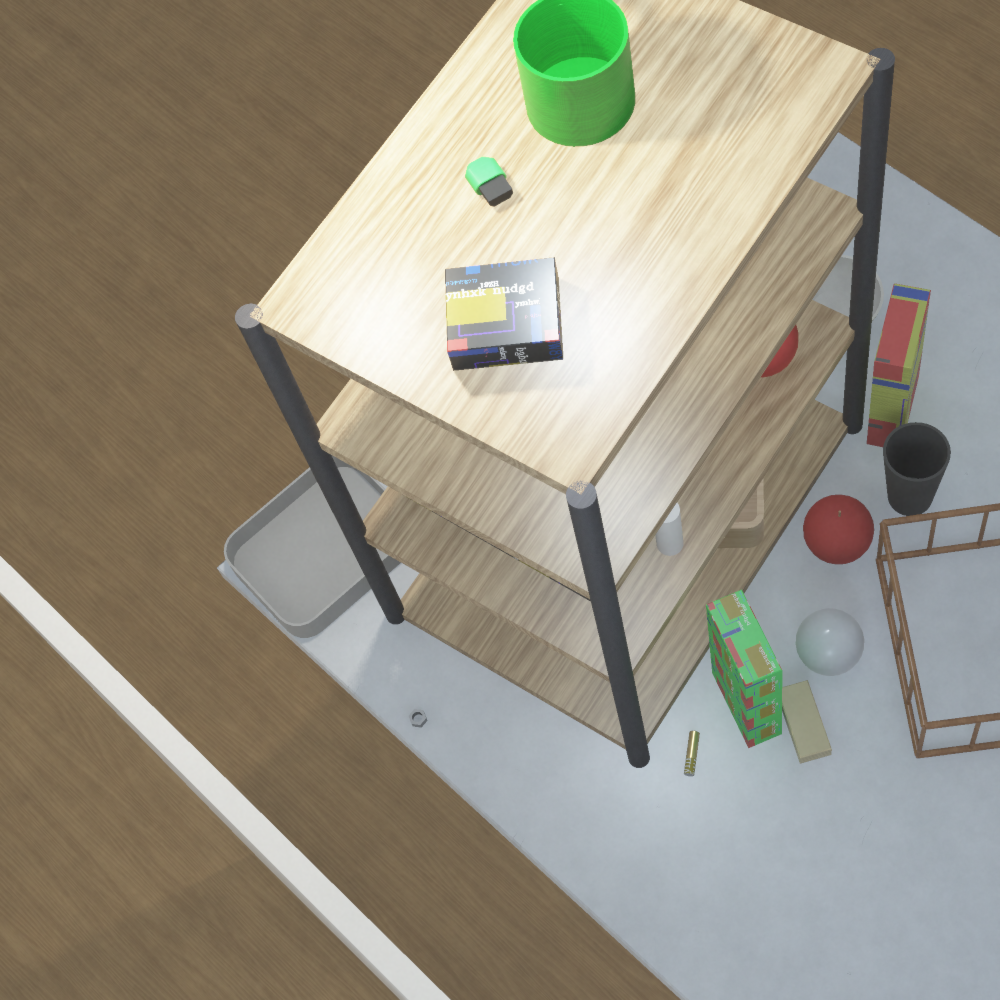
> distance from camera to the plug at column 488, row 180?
1.40 m
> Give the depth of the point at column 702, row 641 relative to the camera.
1.86 m
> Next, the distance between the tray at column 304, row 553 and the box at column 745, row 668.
0.54 m
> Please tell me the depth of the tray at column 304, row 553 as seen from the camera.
1.97 m
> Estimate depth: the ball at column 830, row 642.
1.79 m
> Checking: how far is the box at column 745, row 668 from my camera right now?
1.66 m
